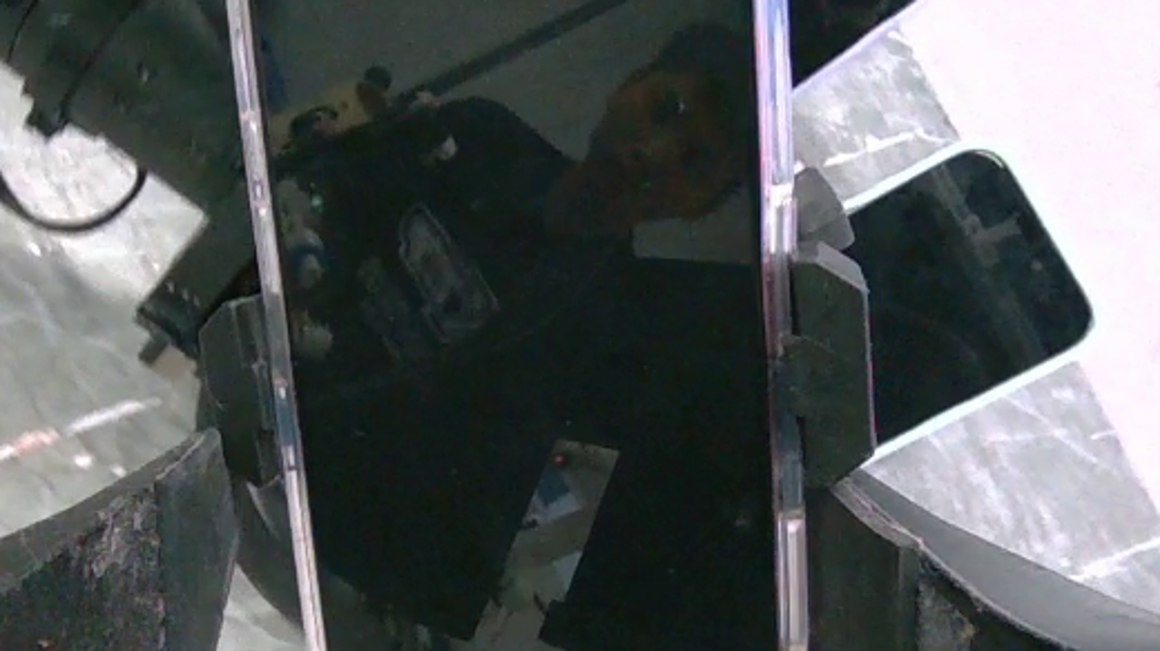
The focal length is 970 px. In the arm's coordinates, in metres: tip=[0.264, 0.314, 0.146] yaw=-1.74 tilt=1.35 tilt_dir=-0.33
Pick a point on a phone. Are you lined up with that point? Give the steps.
Phone: at (520, 353)
Spot straight below the gripper: (520, 469)
Error right in the picture ~ -0.014 m
Error up in the picture ~ 0.007 m
Picture right, in the arm's axes = (cos(yaw), sin(yaw)) = (cos(-1.74), sin(-1.74)) = (-0.168, -0.986)
Picture up, in the arm's axes = (-sin(yaw), cos(yaw)) = (0.986, -0.168)
Move = error right * picture right + error up * picture up = -0.014 * (-0.168, -0.986) + 0.007 * (0.986, -0.168) = (0.009, 0.013) m
New position = tip + move = (0.264, 0.314) + (0.009, 0.013) = (0.273, 0.327) m
Distance to move = sqrt(0.009**2 + 0.013**2) = 0.016 m
Lined up (within 0.02 m)? 0.016 < 0.02, so yes
